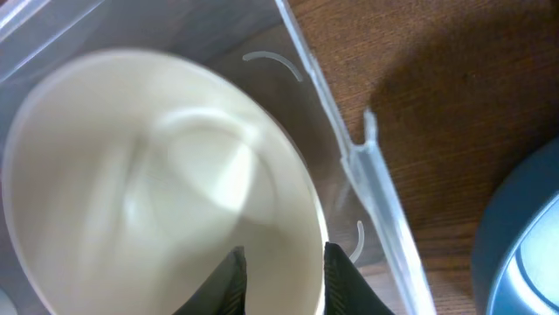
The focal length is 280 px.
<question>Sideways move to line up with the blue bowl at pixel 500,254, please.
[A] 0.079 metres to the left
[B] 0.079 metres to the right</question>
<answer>B</answer>
